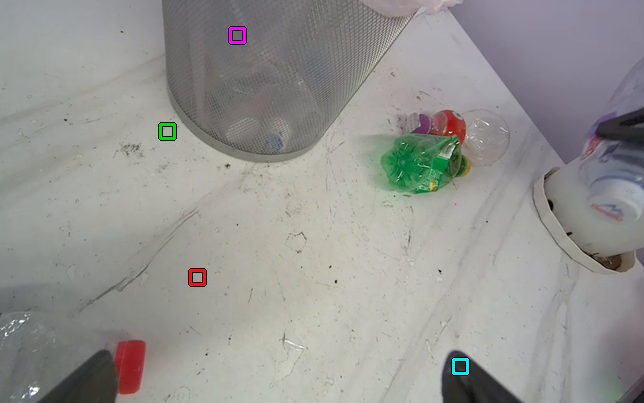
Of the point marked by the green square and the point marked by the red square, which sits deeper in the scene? The point marked by the green square.
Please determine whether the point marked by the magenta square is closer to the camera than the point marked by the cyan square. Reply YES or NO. NO.
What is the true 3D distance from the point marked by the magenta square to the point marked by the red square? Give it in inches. About 7.7 inches.
